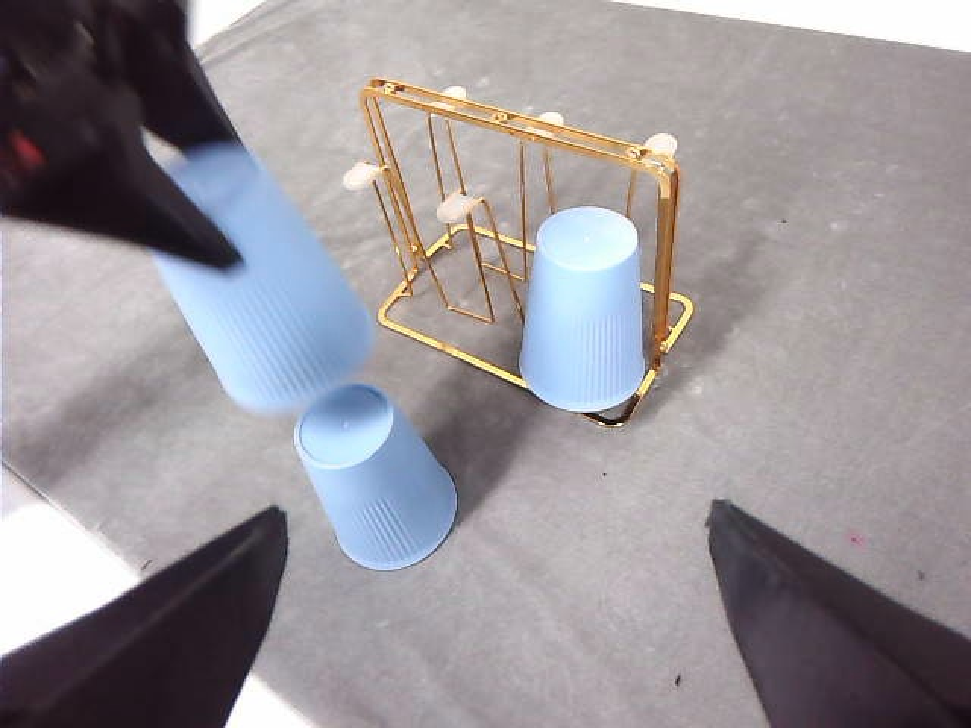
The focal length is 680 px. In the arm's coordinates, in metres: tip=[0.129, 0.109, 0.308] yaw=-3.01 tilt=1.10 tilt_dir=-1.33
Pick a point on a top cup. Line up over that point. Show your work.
Top cup: at (581, 360)
Spot straight below the gripper: below the picture
Offset right in the picture: about 0.009 m
Offset up in the picture: about 0.209 m
Picture right, in the arm's axes = (cos(yaw), sin(yaw)) = (cos(-3.01), sin(-3.01)) = (-0.991, -0.131)
Picture up, in the arm's axes = (-sin(yaw), cos(yaw)) = (0.131, -0.991)
Move = offset right * picture right + offset up * picture up = 0.009 * (-0.991, -0.131) + 0.209 * (0.131, -0.991) = (0.018, -0.208) m
New position = tip + move = (0.129, 0.109) + (0.018, -0.208) = (0.147, -0.099) m
Distance to move = sqrt(0.018^2 + (-0.208)^2) = 0.209 m
Already lined up (within 0.02 m)? 0.209 >= 0.02, so no
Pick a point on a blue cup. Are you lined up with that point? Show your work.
Blue cup: at (281, 326)
Spot straight below the gripper: below the picture
Offset right in the picture: about -0.104 m
Offset up in the picture: about 0.135 m
Picture right, in the arm's axes = (cos(yaw), sin(yaw)) = (cos(-3.01), sin(-3.01)) = (-0.991, -0.131)
Picture up, in the arm's axes = (-sin(yaw), cos(yaw)) = (0.131, -0.991)
Move = offset right * picture right + offset up * picture up = -0.104 * (-0.991, -0.131) + 0.135 * (0.131, -0.991) = (0.121, -0.120) m
New position = tip + move = (0.129, 0.109) + (0.121, -0.120) = (0.250, -0.011) m
Distance to move = sqrt(0.121^2 + (-0.120)^2) = 0.170 m
Lined up (within 0.02 m)? 0.170 >= 0.02, so no
